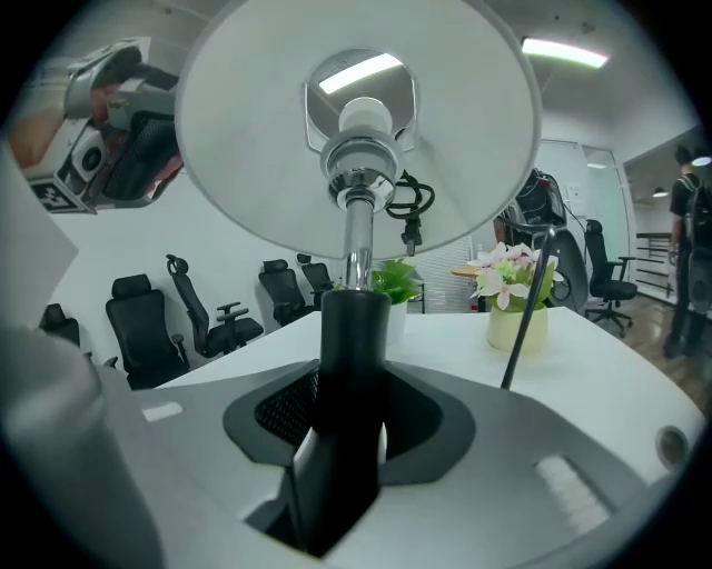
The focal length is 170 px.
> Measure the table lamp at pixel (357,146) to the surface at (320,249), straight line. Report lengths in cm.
9.6cm.
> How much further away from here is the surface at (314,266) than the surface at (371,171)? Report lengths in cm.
237.4cm.
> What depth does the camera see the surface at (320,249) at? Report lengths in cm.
15.9cm.
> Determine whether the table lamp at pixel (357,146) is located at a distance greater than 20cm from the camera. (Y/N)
N.
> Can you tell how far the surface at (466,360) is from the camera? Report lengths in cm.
23.6cm.
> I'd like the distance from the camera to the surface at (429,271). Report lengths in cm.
209.7cm.
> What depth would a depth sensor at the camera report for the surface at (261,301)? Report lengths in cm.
185.4cm.
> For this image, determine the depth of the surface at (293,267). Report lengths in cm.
233.5cm.
